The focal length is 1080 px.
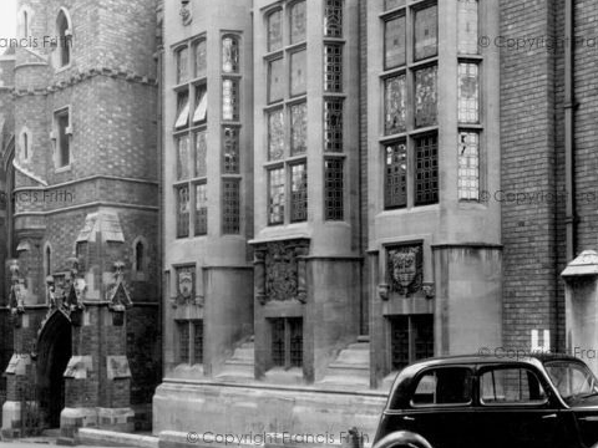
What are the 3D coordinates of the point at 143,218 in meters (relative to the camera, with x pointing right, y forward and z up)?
(-3.86, 26.90, 0.14)

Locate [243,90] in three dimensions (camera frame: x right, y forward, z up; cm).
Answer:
(-118, 2295, 284)

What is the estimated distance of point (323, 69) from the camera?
20.2 m

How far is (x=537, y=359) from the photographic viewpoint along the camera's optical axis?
11.7 metres

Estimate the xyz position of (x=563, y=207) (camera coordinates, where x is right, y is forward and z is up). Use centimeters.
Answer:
(406, 1674, 26)

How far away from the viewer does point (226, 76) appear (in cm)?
2296

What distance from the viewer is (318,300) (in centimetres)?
1999

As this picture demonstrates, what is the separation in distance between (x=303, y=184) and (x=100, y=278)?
728cm

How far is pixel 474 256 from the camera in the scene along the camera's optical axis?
17.4 m

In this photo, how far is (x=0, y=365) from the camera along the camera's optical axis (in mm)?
30758

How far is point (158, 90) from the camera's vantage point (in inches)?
1072

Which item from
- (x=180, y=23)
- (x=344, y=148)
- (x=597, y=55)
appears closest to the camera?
(x=597, y=55)

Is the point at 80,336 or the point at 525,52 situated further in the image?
the point at 80,336

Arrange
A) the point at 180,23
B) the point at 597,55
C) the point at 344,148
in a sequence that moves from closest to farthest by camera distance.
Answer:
the point at 597,55
the point at 344,148
the point at 180,23

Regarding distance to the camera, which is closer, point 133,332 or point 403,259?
point 403,259

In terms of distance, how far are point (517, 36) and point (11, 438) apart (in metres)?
17.6

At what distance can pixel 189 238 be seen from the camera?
23.6 meters

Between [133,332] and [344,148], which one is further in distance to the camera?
[133,332]

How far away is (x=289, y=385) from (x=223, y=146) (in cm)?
543

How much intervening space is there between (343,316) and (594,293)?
6.63 meters

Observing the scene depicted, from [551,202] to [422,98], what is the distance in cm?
289

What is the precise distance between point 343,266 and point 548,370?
8799mm

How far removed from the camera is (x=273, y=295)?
21.1m
